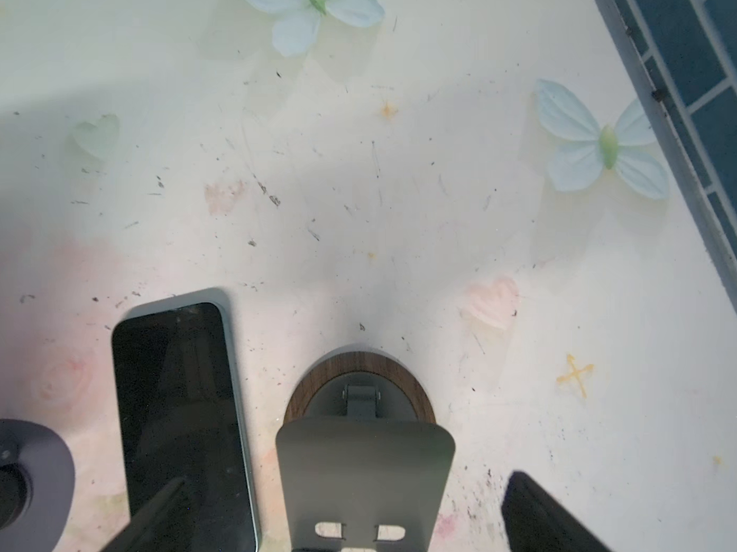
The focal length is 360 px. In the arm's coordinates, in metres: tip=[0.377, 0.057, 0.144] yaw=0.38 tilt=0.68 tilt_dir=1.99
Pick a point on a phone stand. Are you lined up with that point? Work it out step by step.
Phone stand: at (362, 485)
Where the gripper would land if lowered vertically: (343, 455)
Error right in the image ≈ 0.007 m
Error up in the image ≈ -0.014 m
Image right, in the arm's axes = (cos(yaw), sin(yaw)) = (cos(0.38), sin(0.38)) = (0.929, 0.371)
Image up, in the arm's axes = (-sin(yaw), cos(yaw)) = (-0.371, 0.929)
Move = error right · image right + error up · image up = 0.007 · (0.929, 0.371) + (-0.014) · (-0.371, 0.929) = (0.012, -0.010) m
New position = tip + move = (0.377, 0.057) + (0.012, -0.010) = (0.389, 0.047) m
Length of the move = √(0.012² + (-0.010)²) = 0.016 m
Lined up (within 0.02 m)? 0.016 < 0.02, so yes
